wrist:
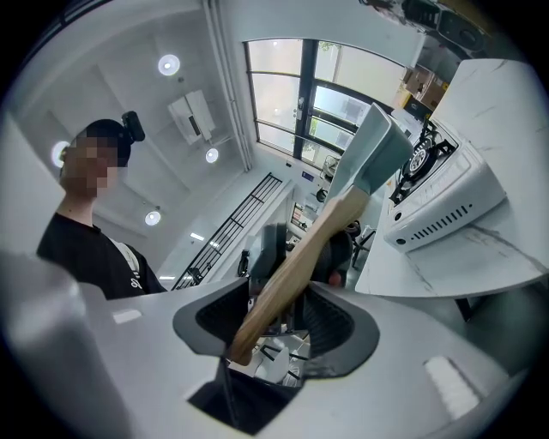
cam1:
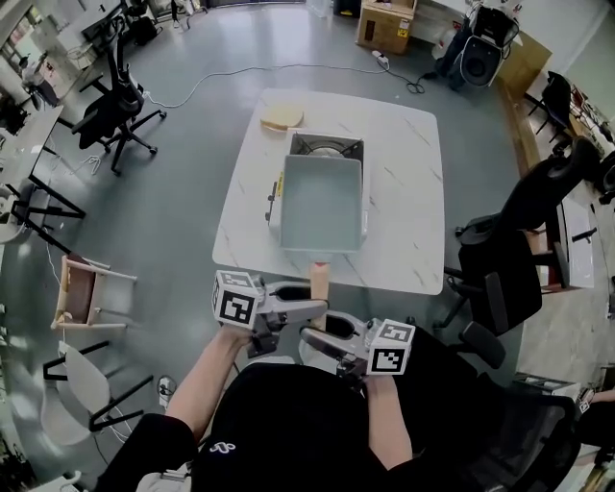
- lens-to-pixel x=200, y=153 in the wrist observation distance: 453 cm
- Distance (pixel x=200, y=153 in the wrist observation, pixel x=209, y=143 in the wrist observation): 77 cm
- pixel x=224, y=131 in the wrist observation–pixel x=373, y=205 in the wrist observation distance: 576 cm
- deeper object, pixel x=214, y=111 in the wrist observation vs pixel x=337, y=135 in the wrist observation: Pixel x=214, y=111 in the wrist observation
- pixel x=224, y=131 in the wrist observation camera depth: 457 cm
